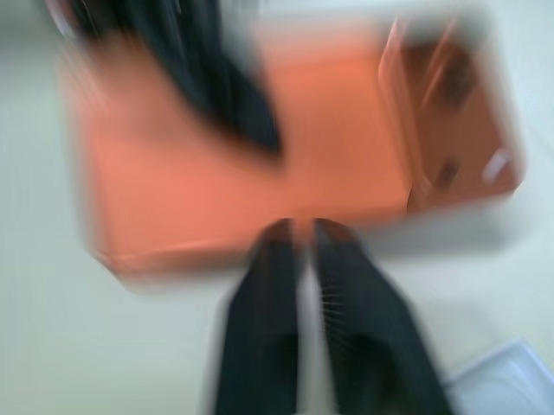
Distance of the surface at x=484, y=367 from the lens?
0.127 m

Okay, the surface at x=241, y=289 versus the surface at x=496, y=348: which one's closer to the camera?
the surface at x=241, y=289

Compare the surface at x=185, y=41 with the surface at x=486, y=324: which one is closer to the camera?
the surface at x=185, y=41

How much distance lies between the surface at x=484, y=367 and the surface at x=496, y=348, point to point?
0.010 m

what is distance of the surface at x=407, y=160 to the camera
0.149 m

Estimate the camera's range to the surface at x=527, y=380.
0.126 m

